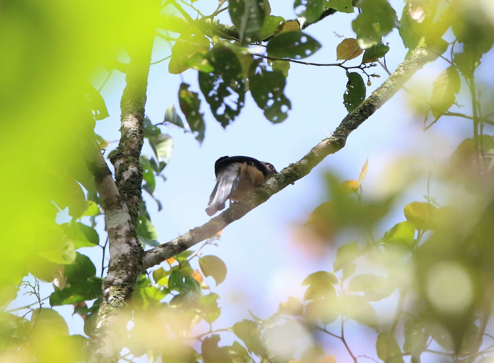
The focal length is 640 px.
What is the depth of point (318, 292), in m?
1.202
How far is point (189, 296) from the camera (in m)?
1.504
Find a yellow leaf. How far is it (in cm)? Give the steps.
Location: (186, 52)
Opposite edges: (168, 70), (203, 35)
Span in the image = √((203 - 168)² + (70 - 35)²) = 49 px
Real span ≈ 8.0 cm
Distance = focal length · real span / span in the image = 640 · 8.0 / 49 = 104.5 cm
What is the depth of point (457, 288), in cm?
84.0
